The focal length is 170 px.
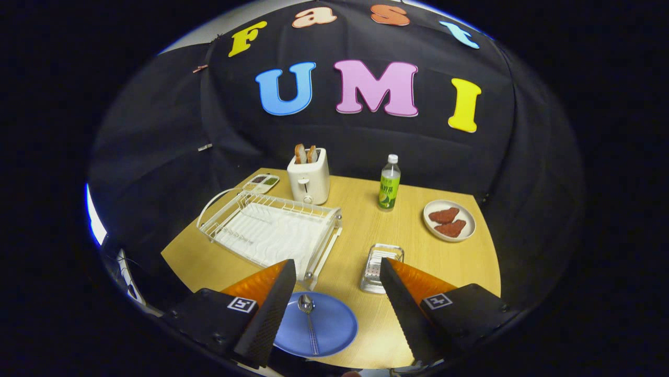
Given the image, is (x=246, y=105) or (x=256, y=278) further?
(x=246, y=105)

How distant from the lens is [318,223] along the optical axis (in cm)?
51.4

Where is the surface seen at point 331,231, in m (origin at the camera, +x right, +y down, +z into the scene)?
(-0.021, 0.117, 0.470)

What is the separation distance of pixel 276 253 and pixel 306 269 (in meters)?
0.17

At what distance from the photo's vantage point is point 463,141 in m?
0.59

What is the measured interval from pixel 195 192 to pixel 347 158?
100.3cm

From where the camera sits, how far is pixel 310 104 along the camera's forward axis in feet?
2.15

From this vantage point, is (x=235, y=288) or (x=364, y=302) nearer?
(x=235, y=288)

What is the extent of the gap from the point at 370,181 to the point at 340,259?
1.408 feet

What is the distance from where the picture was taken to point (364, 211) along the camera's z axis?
570 mm

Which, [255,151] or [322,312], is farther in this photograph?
[255,151]

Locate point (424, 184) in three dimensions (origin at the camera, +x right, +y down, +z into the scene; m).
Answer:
(0.423, -0.061, 0.779)

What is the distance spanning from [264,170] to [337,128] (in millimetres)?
488

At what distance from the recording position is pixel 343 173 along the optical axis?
0.85 metres

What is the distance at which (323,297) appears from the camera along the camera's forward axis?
0.984 ft

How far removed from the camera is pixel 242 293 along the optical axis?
0.247 feet

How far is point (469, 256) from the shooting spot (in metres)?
0.35

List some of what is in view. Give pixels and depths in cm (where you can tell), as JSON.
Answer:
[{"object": "small clear basket", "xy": [373, 273]}, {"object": "blue plate", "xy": [334, 325]}, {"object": "white rack", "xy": [271, 227], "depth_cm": 50.8}, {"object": "spoon", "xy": [307, 308], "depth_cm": 27.3}]
